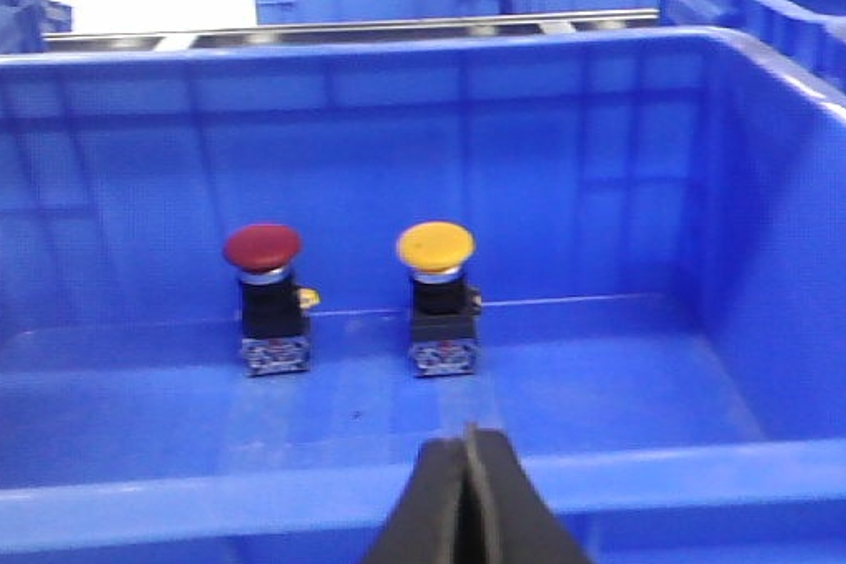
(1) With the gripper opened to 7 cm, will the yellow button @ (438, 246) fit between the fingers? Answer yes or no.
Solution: Yes
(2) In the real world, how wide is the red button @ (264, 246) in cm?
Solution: 3.7 cm
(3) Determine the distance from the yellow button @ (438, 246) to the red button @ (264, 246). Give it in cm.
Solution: 8.8 cm
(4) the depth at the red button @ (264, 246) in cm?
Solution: 41.3 cm
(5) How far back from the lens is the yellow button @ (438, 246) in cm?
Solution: 41.0 cm
